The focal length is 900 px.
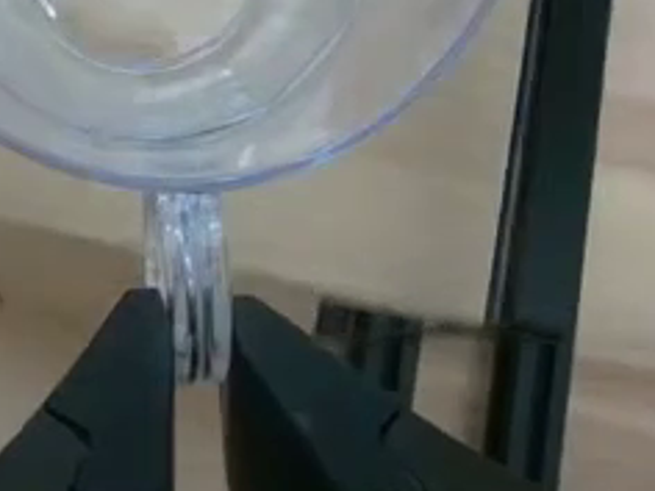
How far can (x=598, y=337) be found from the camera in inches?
14.90

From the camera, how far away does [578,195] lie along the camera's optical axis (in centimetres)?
19.2

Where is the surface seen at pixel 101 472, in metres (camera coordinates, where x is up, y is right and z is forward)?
(-0.016, -0.016, 0.063)

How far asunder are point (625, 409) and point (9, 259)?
0.240m

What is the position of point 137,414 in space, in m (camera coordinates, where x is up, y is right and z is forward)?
(-0.014, -0.015, 0.072)

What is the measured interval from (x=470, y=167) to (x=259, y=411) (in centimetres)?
13.9

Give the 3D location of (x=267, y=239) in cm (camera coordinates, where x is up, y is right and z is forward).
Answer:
(0.1, -1.4, 20.4)

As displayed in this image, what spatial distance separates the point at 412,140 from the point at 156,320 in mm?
129

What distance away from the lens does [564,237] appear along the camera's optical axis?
0.625ft

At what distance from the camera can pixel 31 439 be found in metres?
0.066

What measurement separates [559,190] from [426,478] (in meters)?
0.131

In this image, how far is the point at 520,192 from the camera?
0.634 feet

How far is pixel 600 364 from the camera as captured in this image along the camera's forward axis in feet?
1.236

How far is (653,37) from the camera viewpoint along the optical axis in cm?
40.2

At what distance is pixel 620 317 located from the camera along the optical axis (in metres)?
0.382

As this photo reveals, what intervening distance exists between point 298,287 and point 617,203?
0.720 feet

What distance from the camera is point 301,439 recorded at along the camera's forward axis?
7.6 centimetres
